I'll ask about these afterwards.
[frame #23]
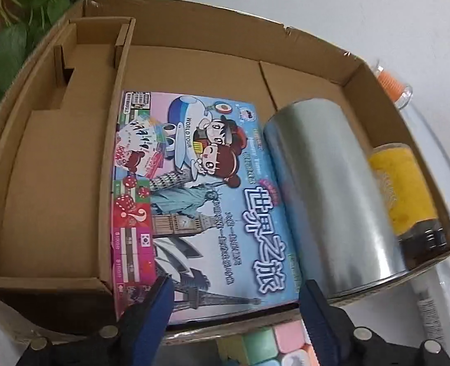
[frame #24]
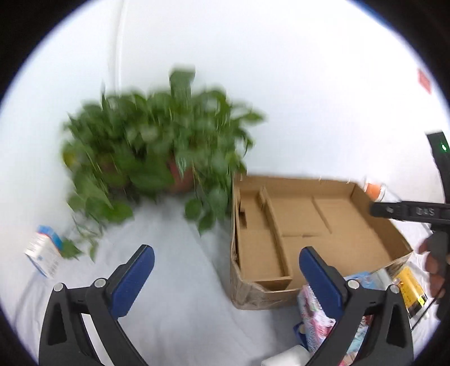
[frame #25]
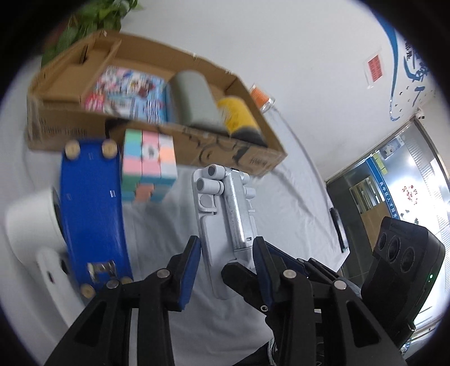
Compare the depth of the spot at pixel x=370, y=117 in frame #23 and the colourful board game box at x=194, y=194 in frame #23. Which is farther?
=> spot at pixel x=370, y=117 in frame #23
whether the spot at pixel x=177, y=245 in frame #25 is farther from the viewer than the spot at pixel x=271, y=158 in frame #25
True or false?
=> false
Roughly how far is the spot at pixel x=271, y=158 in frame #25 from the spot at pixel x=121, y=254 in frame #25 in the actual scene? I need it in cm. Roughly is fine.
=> 35
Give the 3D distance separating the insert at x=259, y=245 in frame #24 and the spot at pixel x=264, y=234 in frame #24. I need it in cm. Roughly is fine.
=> 3
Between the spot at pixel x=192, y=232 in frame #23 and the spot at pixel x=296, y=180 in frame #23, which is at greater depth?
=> spot at pixel x=296, y=180 in frame #23
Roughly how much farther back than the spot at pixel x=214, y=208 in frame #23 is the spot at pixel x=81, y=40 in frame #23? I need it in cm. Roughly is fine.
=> 4
